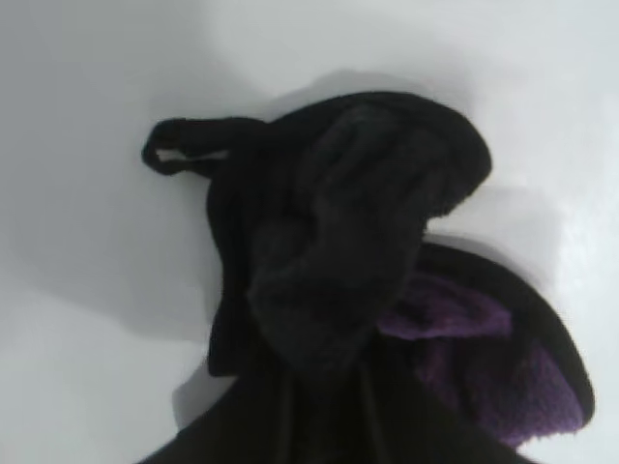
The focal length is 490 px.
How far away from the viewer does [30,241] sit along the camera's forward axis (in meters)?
0.145

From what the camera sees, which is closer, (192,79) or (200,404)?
(192,79)

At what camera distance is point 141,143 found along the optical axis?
137 millimetres

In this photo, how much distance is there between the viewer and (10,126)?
0.137m

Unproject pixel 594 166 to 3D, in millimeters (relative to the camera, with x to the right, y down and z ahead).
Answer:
(76, -14, 135)

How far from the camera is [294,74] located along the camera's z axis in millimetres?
131

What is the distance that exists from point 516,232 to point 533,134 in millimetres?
27

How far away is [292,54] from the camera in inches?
5.11

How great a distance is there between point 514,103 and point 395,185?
42 millimetres

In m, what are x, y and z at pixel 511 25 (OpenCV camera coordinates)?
(0.051, -0.050, 0.128)

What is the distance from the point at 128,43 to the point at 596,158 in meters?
0.128

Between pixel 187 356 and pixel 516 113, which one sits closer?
pixel 516 113

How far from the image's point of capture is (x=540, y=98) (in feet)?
0.430

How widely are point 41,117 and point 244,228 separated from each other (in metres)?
0.063

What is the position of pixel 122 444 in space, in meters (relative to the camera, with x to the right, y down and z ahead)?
(-0.061, 0.072, 0.160)

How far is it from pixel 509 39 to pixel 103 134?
11.1 centimetres

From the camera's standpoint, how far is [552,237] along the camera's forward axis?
0.139 metres

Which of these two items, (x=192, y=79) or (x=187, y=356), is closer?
(x=192, y=79)

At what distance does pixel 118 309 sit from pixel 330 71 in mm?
93

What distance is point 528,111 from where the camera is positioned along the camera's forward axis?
132mm

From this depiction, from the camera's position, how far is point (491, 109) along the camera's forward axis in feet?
0.433
